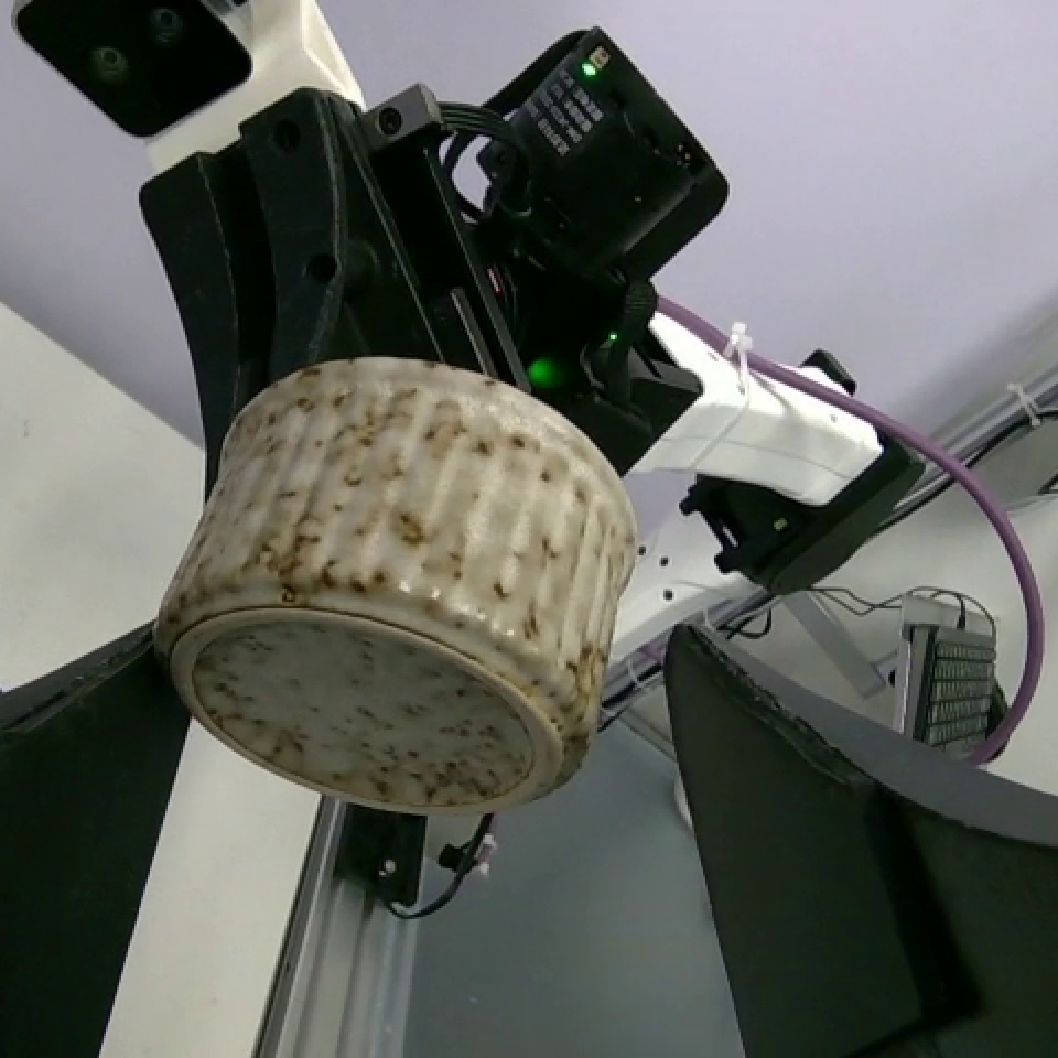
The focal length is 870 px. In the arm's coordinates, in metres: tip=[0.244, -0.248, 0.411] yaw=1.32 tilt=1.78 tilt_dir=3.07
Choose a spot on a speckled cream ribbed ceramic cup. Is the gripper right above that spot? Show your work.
Speckled cream ribbed ceramic cup: pixel (386, 618)
Spot straight below the gripper: below the picture
Error right in the picture ≈ -0.022 m
Error up in the picture ≈ -0.034 m, ignoring height (the point only appears above the landing spot because of the viewpoint)
Picture right, in the arm's axes = (cos(yaw), sin(yaw)) = (cos(1.32), sin(1.32)) = (0.248, 0.969)
Picture up, in the arm's axes = (-sin(yaw), cos(yaw)) = (-0.969, 0.248)
Move = error right × picture right + error up × picture up = -0.022 × (0.248, 0.969) + (-0.034) × (-0.969, 0.248) = (0.027, -0.030) m
New position = tip + move = (0.244, -0.248) + (0.027, -0.030) = (0.271, -0.278) m
Distance to move = √(0.027² + (-0.030)²) = 0.040 m
Lined up (within 0.02 m)? 0.040 ≥ 0.02, so no
